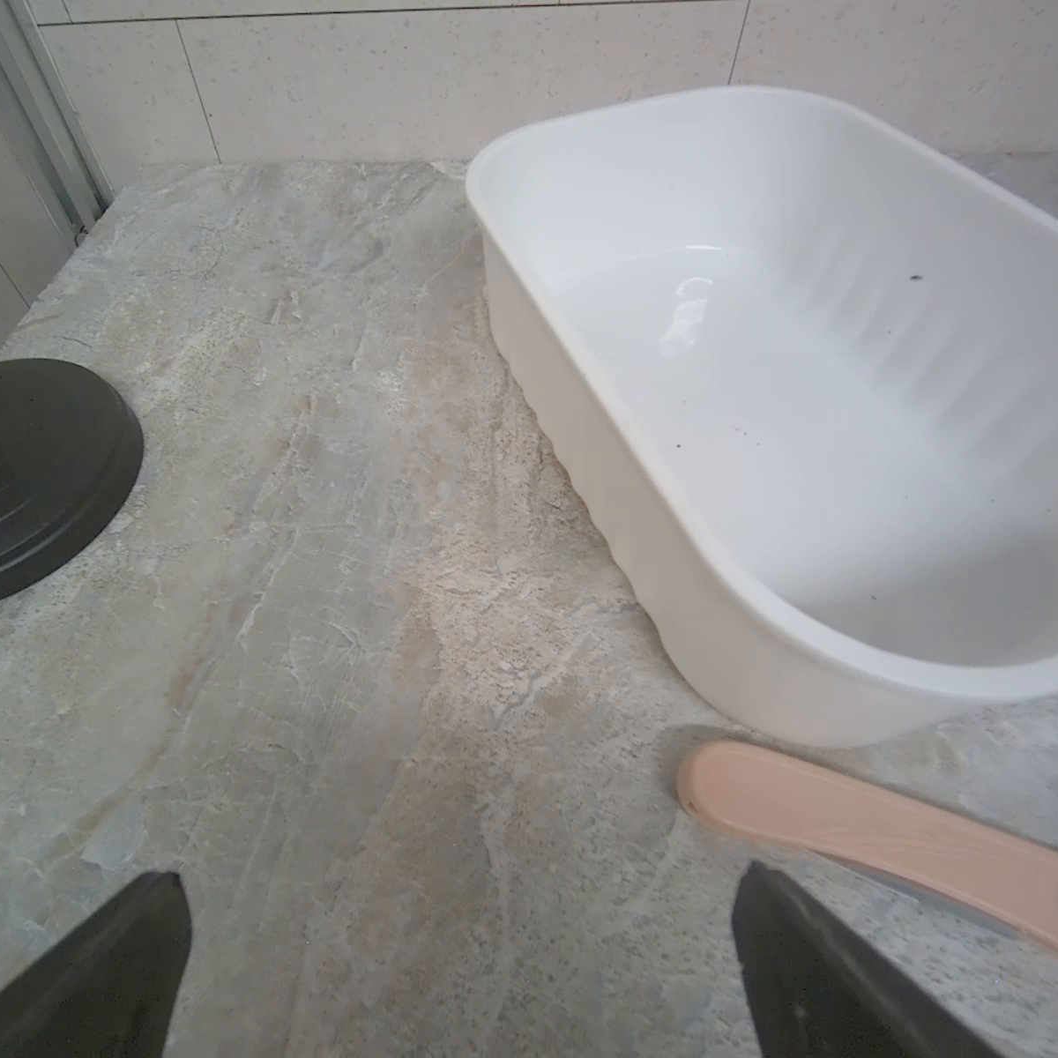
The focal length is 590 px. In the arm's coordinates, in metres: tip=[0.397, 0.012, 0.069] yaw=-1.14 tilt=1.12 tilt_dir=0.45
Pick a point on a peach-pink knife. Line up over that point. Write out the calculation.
Peach-pink knife: pixel (905, 853)
Spot straight below the gripper: (478, 935)
Offset right in the image ≈ 0.101 m
Offset up in the image ≈ 0.014 m
Image right, in the arm's axes = (cos(yaw), sin(yaw)) = (cos(-1.14), sin(-1.14)) = (0.418, -0.909)
Image up, in the arm's axes = (-sin(yaw), cos(yaw)) = (0.909, 0.418)
Move = offset right · image right + offset up · image up = 0.101 · (0.418, -0.909) + 0.014 · (0.909, 0.418) = (0.055, -0.086) m
Goal = tip + move = (0.397, 0.012) + (0.055, -0.086) = (0.452, -0.074) m
Distance to move = √(0.055² + (-0.086)²) = 0.102 m
Lined up before the move (within 0.02 m)? 0.102 ≥ 0.02, so no
